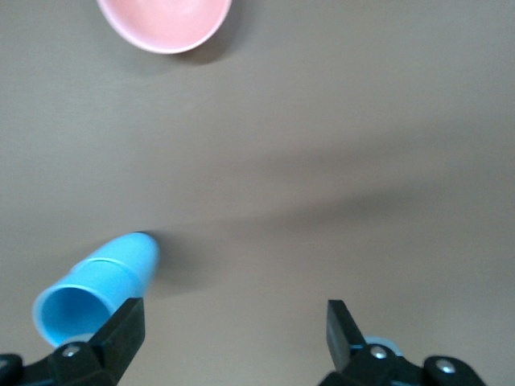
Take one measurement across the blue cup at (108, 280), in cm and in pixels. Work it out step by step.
Actual size ≈ 15.6 cm
Opposite edges: (40, 333), (156, 244)
Size in the image = √((156 − 40)² + (333 − 244)²) = 146 px
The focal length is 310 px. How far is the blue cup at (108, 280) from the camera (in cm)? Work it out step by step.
Depth = focal length × actual size ÷ size in the image = 310 × 15.6 ÷ 146 = 33.1 cm
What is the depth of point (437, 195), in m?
0.419
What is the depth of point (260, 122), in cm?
39.1
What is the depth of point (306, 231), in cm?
42.9
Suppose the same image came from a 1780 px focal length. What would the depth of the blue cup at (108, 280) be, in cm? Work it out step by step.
Depth = focal length × actual size ÷ size in the image = 1780 × 15.6 ÷ 146 = 190.2 cm
